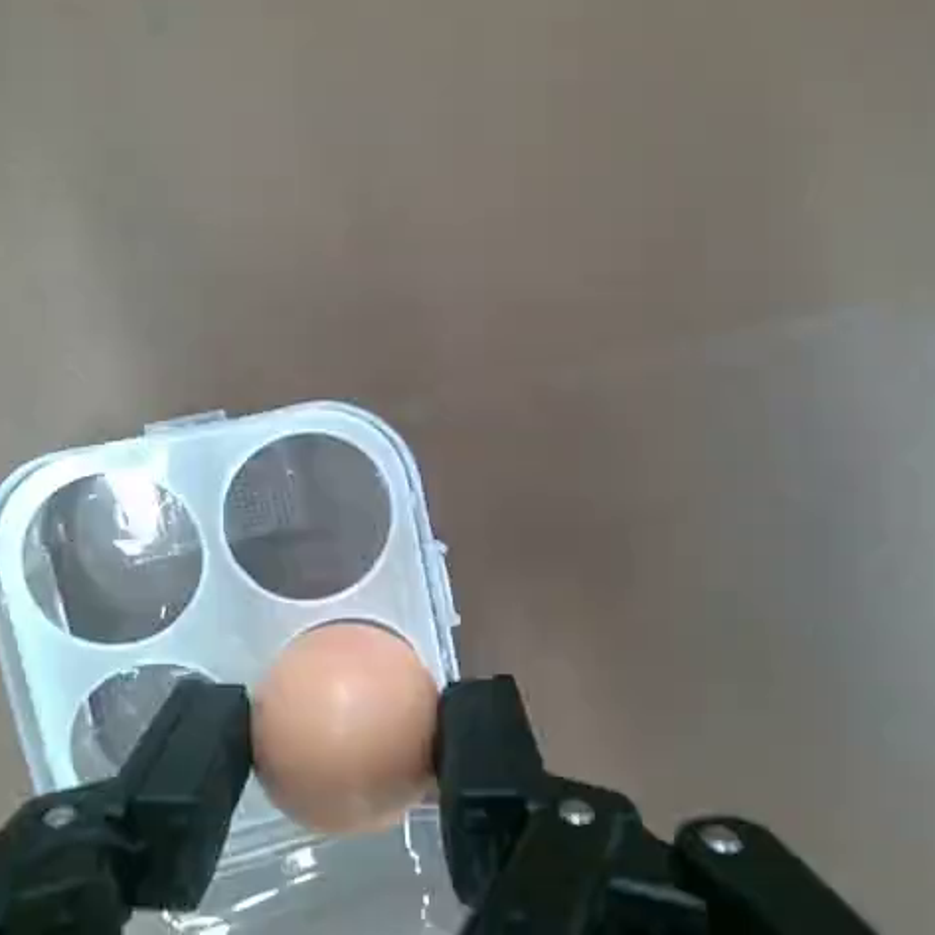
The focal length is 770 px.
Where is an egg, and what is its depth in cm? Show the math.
Pixel: (344, 724)
Opposite edges: (345, 621), (345, 831)
Size in pixels = 831 − 621 = 210 px
Actual size ≈ 3.4 cm
Depth = focal length × actual size ÷ size in pixels = 770 × 3.4 ÷ 210 = 12.5 cm
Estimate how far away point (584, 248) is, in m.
0.223
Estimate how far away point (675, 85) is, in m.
0.225
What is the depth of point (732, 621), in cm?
23.8
